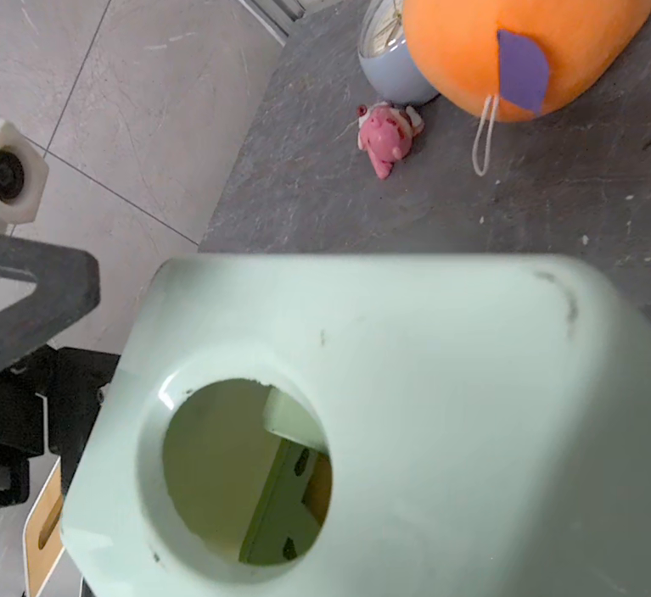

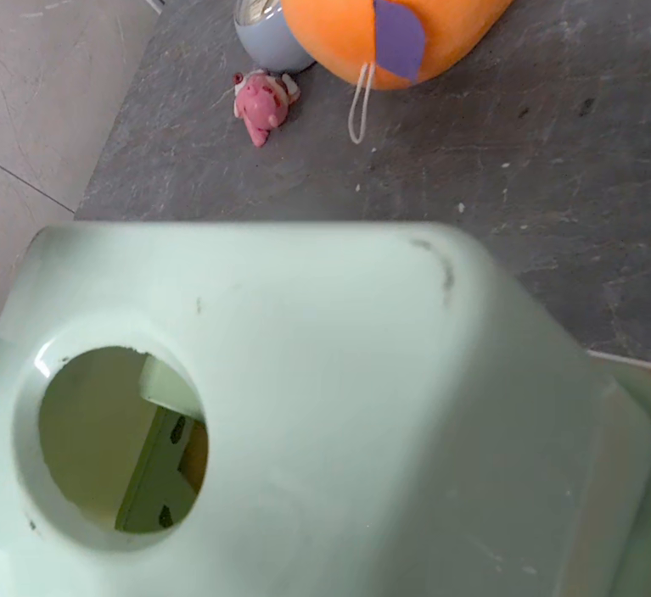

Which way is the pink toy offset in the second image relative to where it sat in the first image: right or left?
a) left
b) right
a
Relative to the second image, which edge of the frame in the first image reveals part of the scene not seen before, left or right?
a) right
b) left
b
